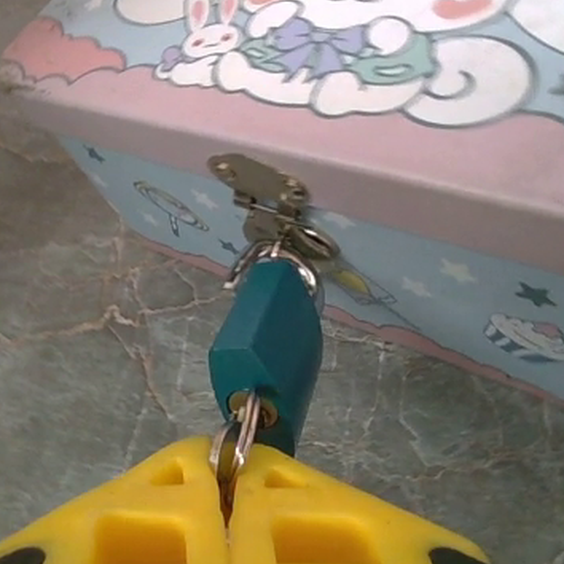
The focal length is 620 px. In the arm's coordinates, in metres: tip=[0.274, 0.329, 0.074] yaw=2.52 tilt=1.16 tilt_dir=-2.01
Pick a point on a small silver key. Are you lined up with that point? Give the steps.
Small silver key: at (231, 446)
Spot straight below the gripper: (338, 558)
Gap right in the image ≈ 0.002 m
Gap up in the image ≈ 0.003 m
Image right, in the arm's axes = (cos(yaw), sin(yaw)) = (cos(2.52), sin(2.52)) = (-0.813, 0.582)
Image up, in the arm's axes = (-sin(yaw), cos(yaw)) = (-0.582, -0.813)
Move = gap right × image right + gap up × image up = 0.002 × (-0.813, 0.582) + 0.003 × (-0.582, -0.813) = (-0.003, -0.001) m
Goal = tip + move = (0.274, 0.329) + (-0.003, -0.001) = (0.271, 0.328) m
Distance to move = √((-0.003)² + (-0.001)²) = 0.003 m
Lined up (within 0.02 m)? 0.003 < 0.02, so yes
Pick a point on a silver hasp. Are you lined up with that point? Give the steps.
Silver hasp: at (260, 187)
Spot straight below the gripper: (338, 558)
Gap right in the image ≈ 0.007 m (as if seen from straight overhead; perspective puts the point's pixel left of the landing spot)
Gap up in the image ≈ 0.053 m
Image right, in the arm's axes = (cos(yaw), sin(yaw)) = (cos(2.52), sin(2.52)) = (-0.813, 0.582)
Image up, in the arm's axes = (-sin(yaw), cos(yaw)) = (-0.582, -0.813)
Move = gap right × image right + gap up × image up = 0.007 × (-0.813, 0.582) + 0.053 × (-0.582, -0.813) = (-0.037, -0.039) m
Goal = tip + move = (0.274, 0.329) + (-0.037, -0.039) = (0.237, 0.290) m
Distance to move = √((-0.037)² + (-0.039)²) = 0.054 m
Lined up (within 0.02 m)? 0.054 ≥ 0.02, so no
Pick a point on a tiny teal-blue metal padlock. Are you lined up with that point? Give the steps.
Tiny teal-blue metal padlock: at (268, 348)
Spot straight below the gripper: (338, 558)
Gap right in the image ≈ 0.007 m (as if seen from straight overhead; perspective puts the point's pixel left of the landing spot)
Gap up in the image ≈ 0.020 m
Image right, in the arm's axes = (cos(yaw), sin(yaw)) = (cos(2.52), sin(2.52)) = (-0.813, 0.582)
Image up, in the arm's axes = (-sin(yaw), cos(yaw)) = (-0.582, -0.813)
Move = gap right × image right + gap up × image up = 0.007 × (-0.813, 0.582) + 0.020 × (-0.582, -0.813) = (-0.017, -0.012) m
Goal = tip + move = (0.274, 0.329) + (-0.017, -0.012) = (0.257, 0.317) m
Distance to move = √((-0.017)² + (-0.012)²) = 0.021 m
Lined up (within 0.02 m)? 0.021 ≥ 0.02, so no
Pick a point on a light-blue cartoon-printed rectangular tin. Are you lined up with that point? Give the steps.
Light-blue cartoon-printed rectangular tin: at (483, 77)
Spot straight below the gripper: (338, 558)
Gap right in the image ≈ 0.049 m
Gap up in the image ≈ 0.052 m
Image right, in the arm's axes = (cos(yaw), sin(yaw)) = (cos(2.52), sin(2.52)) = (-0.813, 0.582)
Image up, in the arm's axes = (-sin(yaw), cos(yaw)) = (-0.582, -0.813)
Move = gap right × image right + gap up × image up = 0.049 × (-0.813, 0.582) + 0.052 × (-0.582, -0.813) = (-0.070, -0.014) m
Goal = tip + move = (0.274, 0.329) + (-0.070, -0.014) = (0.204, 0.315) m
Distance to move = √((-0.070)² + (-0.014)²) = 0.071 m
Lined up (within 0.02 m)? 0.071 ≥ 0.02, so no
